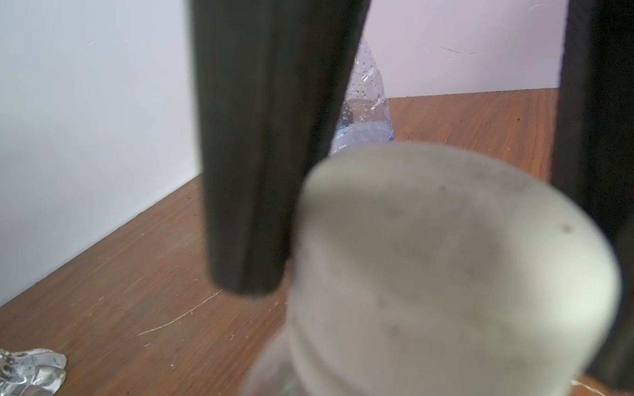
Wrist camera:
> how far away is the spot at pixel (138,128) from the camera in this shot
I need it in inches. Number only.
21.6
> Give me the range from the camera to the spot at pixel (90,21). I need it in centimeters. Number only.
49.8
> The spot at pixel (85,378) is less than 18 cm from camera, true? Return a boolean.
False
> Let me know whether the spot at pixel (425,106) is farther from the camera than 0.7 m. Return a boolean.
False
